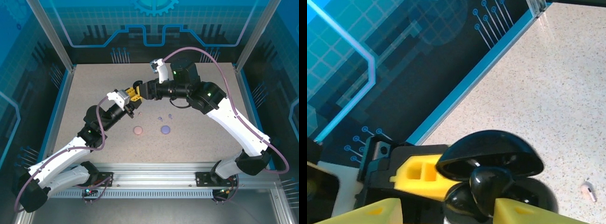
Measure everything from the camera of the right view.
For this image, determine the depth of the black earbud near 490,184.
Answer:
9.0 cm
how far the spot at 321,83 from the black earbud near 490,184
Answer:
60.5 cm
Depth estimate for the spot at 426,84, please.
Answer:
74.6 cm
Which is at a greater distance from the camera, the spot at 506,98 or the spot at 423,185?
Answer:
the spot at 506,98
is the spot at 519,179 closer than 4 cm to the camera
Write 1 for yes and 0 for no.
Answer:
0
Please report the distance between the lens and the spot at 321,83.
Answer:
58.2 cm
